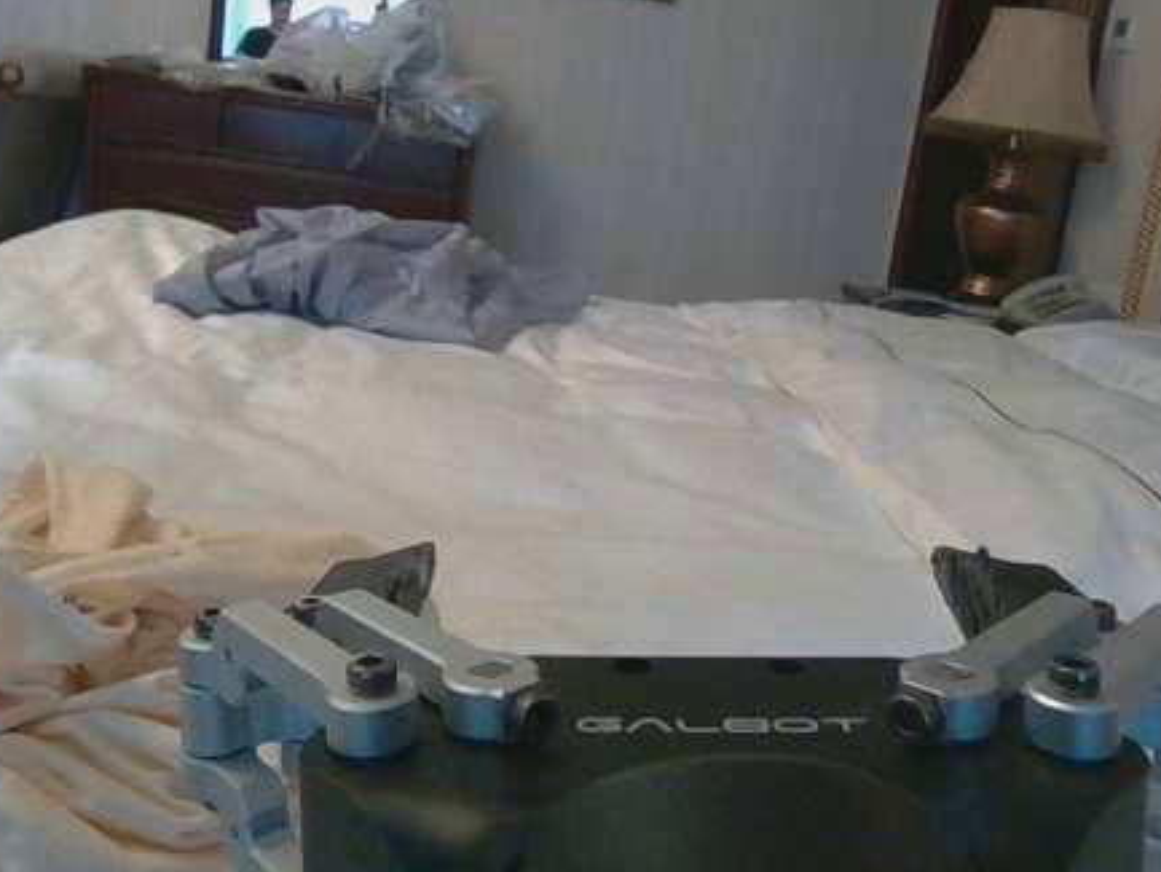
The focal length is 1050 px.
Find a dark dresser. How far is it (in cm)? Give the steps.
Position in the image: (202, 154)
Opposite edges: (88, 136), (468, 187)
Span in pixels = sqrt((468 - 88)^2 + (187 - 136)^2) = 383 px
Physical span: about 113.9 cm
Depth = focal length * physical span / span in pixels = 1050 * 113.9 / 383 = 312.3 cm
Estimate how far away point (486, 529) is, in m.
0.705
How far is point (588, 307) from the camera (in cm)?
172.6
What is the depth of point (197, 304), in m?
1.197
